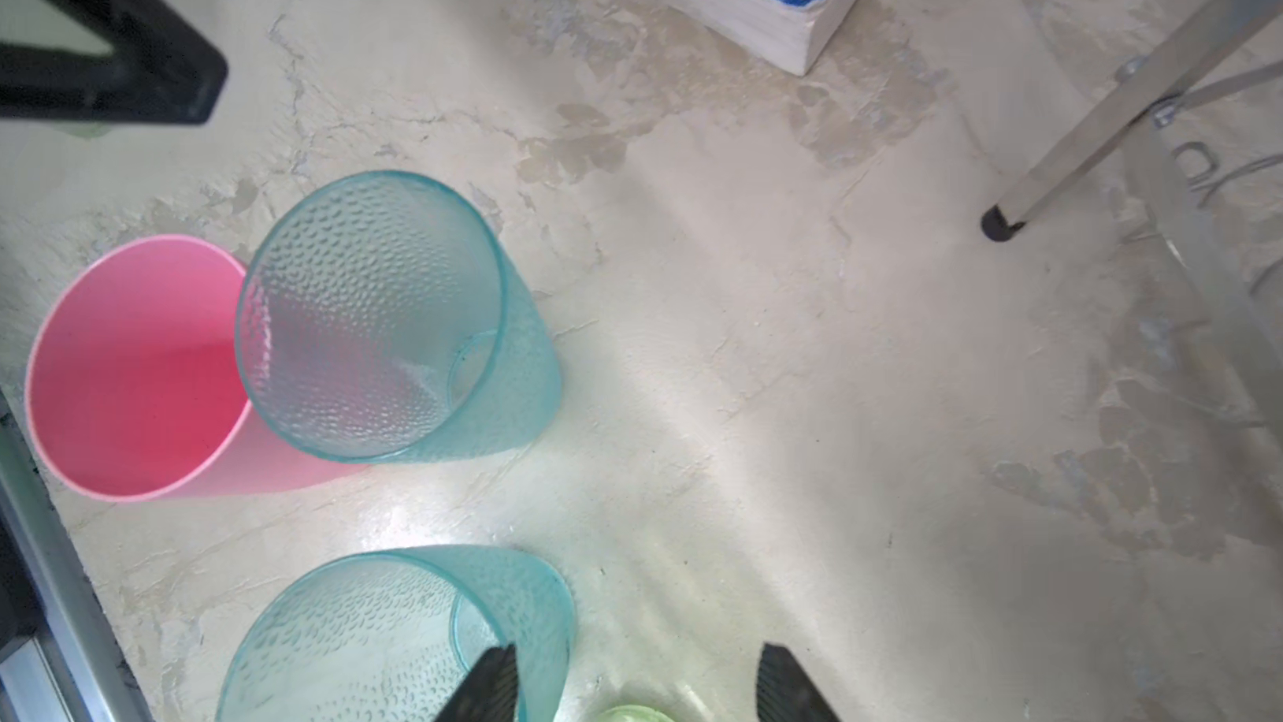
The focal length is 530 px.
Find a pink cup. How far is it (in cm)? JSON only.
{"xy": [149, 426], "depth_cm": 19.9}
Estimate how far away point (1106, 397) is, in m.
0.235
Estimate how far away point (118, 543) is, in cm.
26.2
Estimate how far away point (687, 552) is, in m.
0.239
